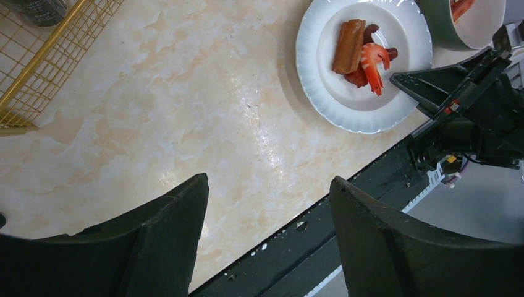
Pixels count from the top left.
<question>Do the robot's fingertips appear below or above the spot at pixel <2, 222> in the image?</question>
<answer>Above</answer>
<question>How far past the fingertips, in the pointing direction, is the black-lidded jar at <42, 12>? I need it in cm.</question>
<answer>12.4 cm</answer>
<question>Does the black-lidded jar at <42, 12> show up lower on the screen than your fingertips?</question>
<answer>No</answer>
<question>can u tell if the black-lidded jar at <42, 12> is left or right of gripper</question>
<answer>Left</answer>
